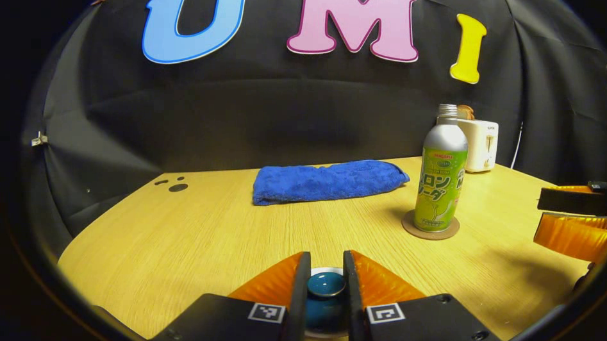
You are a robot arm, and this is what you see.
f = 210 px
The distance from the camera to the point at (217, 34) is 0.362 metres.
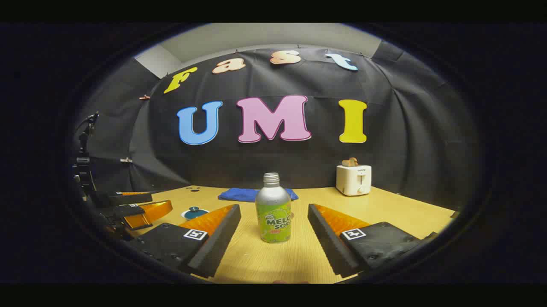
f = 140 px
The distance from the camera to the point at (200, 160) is 0.736 metres.
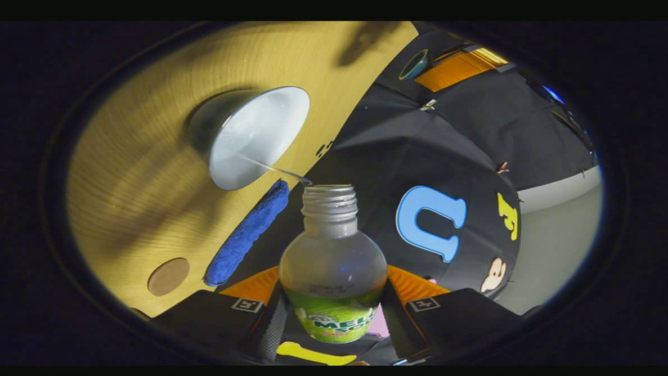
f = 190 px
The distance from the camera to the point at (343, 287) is 0.076 metres.
